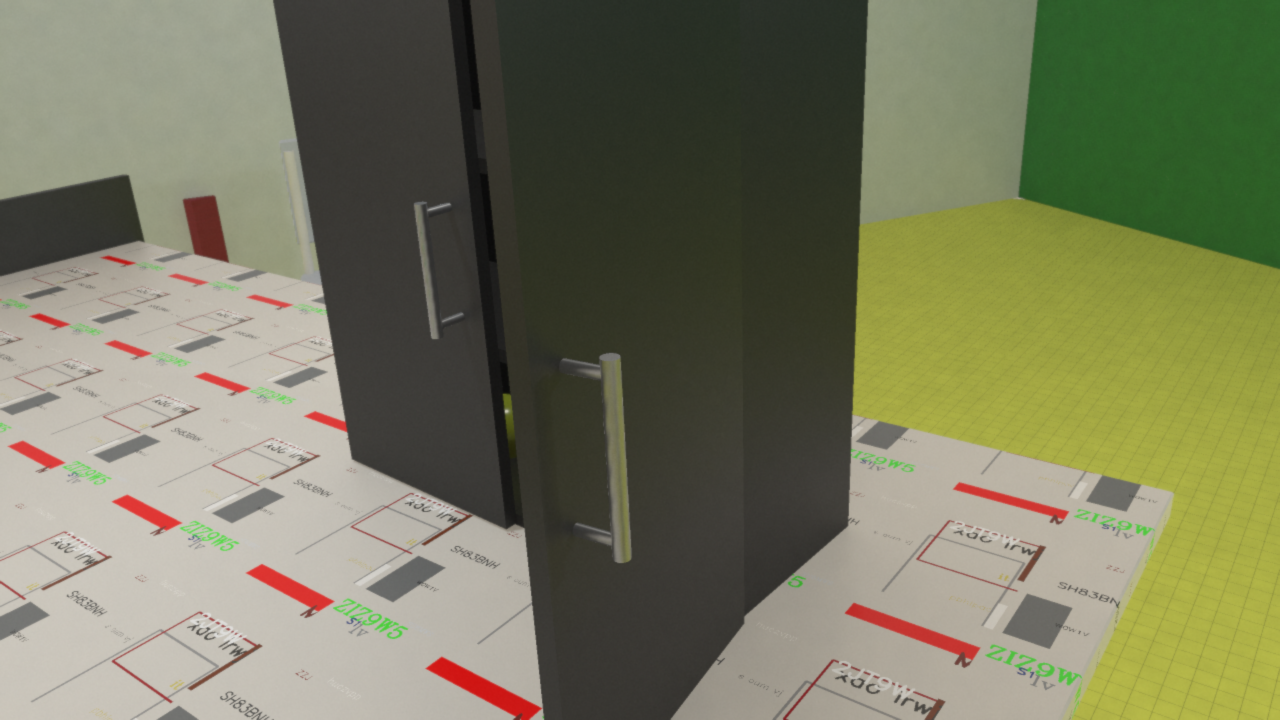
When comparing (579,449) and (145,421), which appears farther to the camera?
(145,421)

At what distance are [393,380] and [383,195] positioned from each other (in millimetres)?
196

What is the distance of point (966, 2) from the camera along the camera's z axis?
4.78m

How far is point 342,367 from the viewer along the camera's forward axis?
1.09 meters

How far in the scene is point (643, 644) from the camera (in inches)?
26.86

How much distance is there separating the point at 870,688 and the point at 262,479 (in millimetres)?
692

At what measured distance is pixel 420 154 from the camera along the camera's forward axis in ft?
2.92

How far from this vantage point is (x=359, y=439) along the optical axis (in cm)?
111.9

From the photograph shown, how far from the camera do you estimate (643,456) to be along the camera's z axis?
2.099 feet

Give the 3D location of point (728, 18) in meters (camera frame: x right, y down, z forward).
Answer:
(0.056, -0.216, 0.646)

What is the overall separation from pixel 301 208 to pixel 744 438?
2.44 meters

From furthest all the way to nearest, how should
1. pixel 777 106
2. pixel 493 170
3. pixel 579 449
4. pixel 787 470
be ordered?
pixel 787 470 > pixel 777 106 > pixel 579 449 > pixel 493 170

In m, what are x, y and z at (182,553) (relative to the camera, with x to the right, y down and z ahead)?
(-0.441, 0.187, 0.984)

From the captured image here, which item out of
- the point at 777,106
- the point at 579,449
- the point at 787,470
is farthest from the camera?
the point at 787,470

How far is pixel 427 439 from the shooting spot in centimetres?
103.1

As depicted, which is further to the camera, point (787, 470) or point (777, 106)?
point (787, 470)

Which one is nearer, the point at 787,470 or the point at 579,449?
the point at 579,449

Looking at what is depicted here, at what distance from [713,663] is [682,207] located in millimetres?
370

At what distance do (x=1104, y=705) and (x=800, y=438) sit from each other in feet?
4.42

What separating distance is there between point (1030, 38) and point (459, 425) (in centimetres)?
480.8

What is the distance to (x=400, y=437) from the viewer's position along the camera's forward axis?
1063 millimetres

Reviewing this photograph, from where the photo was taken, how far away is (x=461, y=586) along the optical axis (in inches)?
35.91

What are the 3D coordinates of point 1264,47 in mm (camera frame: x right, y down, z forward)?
(2415, -1208, 3947)
